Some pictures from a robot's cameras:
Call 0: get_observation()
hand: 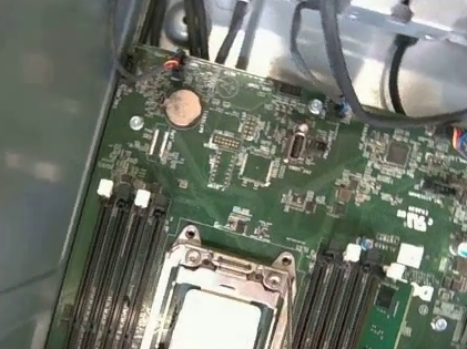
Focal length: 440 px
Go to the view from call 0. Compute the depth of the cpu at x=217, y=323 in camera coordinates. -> 9.2 inches
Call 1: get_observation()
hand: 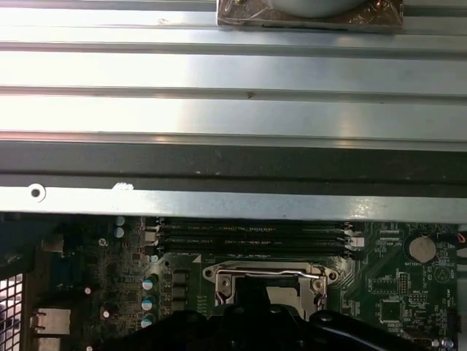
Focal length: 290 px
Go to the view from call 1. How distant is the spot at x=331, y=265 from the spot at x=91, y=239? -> 7.3 inches
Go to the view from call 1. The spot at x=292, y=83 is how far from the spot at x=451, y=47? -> 5.7 inches
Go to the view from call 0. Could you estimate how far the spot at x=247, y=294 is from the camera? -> 9.4 inches
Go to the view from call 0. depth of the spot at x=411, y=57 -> 10.7 inches
